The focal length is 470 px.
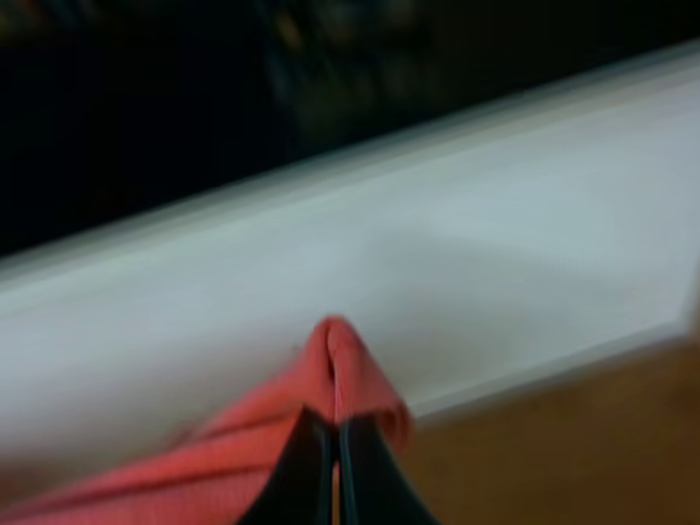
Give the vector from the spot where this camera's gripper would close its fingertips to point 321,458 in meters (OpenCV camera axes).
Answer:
(0.000, -0.006, -0.026)

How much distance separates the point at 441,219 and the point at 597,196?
0.162 metres

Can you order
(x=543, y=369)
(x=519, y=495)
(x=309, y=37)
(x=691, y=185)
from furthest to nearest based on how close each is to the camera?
(x=543, y=369), (x=519, y=495), (x=691, y=185), (x=309, y=37)

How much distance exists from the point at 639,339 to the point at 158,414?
59.8cm

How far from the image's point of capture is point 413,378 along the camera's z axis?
0.571 meters

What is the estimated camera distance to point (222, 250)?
419mm

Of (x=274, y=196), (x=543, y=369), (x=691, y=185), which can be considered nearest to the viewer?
(x=274, y=196)

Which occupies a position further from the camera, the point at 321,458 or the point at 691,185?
the point at 691,185

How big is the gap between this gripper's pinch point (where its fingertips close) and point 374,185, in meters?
0.338

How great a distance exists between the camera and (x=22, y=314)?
0.415m

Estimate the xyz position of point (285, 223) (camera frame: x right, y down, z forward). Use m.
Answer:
(-0.058, -0.034, 0.418)

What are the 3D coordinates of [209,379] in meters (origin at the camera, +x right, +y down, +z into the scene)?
(-0.152, 0.126, 0.504)

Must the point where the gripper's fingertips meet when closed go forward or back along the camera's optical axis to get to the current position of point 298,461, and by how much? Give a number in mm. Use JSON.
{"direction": "back", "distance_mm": 28}

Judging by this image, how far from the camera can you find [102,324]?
17.21 inches

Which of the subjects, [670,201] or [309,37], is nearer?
[309,37]

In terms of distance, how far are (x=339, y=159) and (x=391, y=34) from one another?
10.6cm

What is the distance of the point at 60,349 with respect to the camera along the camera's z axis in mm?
443

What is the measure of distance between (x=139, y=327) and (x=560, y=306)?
0.458m

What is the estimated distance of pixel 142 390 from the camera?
1.618 feet

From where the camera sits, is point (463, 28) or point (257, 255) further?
point (257, 255)

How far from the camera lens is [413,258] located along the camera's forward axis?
1.542ft

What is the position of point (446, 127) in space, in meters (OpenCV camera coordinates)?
(0.083, -0.115, 0.407)

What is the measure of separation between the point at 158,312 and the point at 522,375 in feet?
1.466

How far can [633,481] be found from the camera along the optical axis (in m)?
0.539

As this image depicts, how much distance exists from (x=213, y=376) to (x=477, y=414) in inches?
13.94

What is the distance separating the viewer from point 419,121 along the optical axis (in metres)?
0.414

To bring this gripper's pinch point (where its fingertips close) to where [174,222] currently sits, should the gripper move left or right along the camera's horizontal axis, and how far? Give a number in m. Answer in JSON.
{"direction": "left", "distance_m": 0.146}
